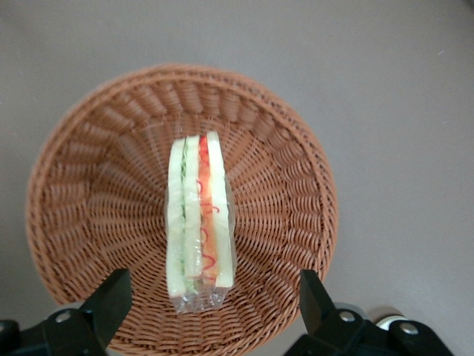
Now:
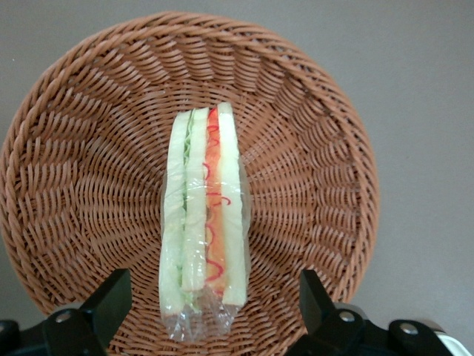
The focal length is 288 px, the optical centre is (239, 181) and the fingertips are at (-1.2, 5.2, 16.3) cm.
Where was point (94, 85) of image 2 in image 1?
[106, 120]
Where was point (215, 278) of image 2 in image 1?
[209, 267]
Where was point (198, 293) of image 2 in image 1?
[197, 278]
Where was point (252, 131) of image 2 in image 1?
[235, 153]
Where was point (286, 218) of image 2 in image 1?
[266, 223]
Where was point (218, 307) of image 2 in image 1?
[212, 289]
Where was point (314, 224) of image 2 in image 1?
[289, 228]
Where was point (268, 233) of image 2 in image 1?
[251, 236]
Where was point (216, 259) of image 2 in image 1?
[210, 253]
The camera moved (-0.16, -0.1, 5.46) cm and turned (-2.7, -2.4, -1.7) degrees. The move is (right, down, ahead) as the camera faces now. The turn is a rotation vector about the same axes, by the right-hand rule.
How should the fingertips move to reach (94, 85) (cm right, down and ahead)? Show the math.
Same point in image 1: (106, 120)
Lens distortion: small
With the camera's turn undone = (106, 120) rotated by (2.7, 2.4, 1.7) degrees = (121, 103)
Disparity in x = 121 - 94 = 27 px
Pixels from centre = 121 - 239 = -118 px
Depth = (focal length * move right - pixels from centre * move ahead) / disparity = (288 * (-0.16) - (-118) * 5.46) / 27 = (-46.08 - (-644.28)) / 27 = 598.2 / 27 = 22.2 cm
Right of the camera = (x - centre x) * depth / focal length = (94 - 239) * 22.2 / 288 = -11.2 cm
Down from the camera = (y - centre y) * depth / focal length = (85 - 181) * 22.2 / 288 = -7.4 cm
From the fingertips = (right, down, depth) - fingertips = (-11.2, -7.4, 22.2) - (-1.2, 5.2, 16.3) = (-10.0, -12.6, 5.9) cm
Is that point where the fingertips would close? no
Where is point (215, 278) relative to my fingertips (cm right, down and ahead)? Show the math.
Same point in image 1: (209, 267)
Lens distortion: small
With the camera's turn undone = (209, 267) rotated by (2.7, 2.4, 1.7) degrees = (219, 251)
Disparity in y = 251 - 278 = -27 px
Pixels from centre = 251 - 181 = 70 px
Depth = (focal length * move down - pixels from centre * move ahead) / disparity = (288 * (-0.1) - 70 * 5.46) / (-27) = (-28.8 - 382.2) / (-27) = -411 / (-27) = 15.2 cm
Right of the camera = (x - centre x) * depth / focal length = (215 - 239) * 15.2 / 288 = -1.3 cm
Down from the camera = (y - centre y) * depth / focal length = (278 - 181) * 15.2 / 288 = 5.1 cm
From the fingertips = (right, down, depth) - fingertips = (-1.3, 5.1, 15.2) - (-1.2, 5.2, 16.3) = (-0.1, -0.1, -1.1) cm
Is that point where the fingertips would close? yes
